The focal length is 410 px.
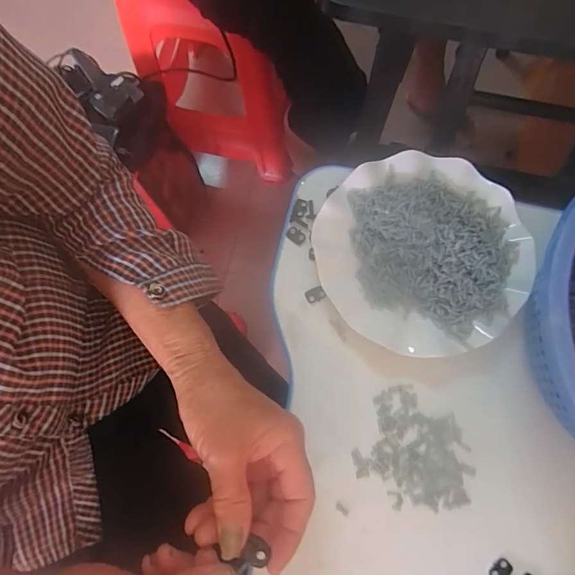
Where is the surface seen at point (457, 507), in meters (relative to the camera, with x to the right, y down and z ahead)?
(0.137, 0.178, 0.328)

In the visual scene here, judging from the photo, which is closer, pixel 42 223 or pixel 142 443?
pixel 42 223

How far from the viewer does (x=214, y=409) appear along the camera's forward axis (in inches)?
10.39

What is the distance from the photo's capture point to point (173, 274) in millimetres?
323

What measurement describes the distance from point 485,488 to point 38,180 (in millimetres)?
420

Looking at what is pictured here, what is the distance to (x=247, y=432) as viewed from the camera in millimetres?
262

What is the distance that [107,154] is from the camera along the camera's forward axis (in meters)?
0.34

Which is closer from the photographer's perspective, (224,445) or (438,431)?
(224,445)

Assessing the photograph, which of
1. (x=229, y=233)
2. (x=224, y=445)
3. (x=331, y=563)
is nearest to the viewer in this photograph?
(x=224, y=445)

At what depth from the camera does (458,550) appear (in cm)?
32.1

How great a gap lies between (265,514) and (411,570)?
135 mm

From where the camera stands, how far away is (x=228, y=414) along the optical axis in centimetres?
26.3

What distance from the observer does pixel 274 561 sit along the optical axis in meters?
0.25

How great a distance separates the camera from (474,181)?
0.38 m

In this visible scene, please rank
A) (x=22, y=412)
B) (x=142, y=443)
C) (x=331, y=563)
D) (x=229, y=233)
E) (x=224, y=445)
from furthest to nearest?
(x=229, y=233)
(x=142, y=443)
(x=331, y=563)
(x=22, y=412)
(x=224, y=445)

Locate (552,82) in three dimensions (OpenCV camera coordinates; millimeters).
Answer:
(298, -231, 458)

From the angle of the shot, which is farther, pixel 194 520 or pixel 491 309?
pixel 491 309

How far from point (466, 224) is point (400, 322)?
10.6 cm

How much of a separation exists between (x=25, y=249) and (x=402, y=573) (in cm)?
38.6

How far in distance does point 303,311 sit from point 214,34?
23.32 inches

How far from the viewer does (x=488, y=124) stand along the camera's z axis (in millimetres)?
1148

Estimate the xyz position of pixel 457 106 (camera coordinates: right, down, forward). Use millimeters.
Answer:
(209, -222, 500)

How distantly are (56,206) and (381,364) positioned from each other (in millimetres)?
297
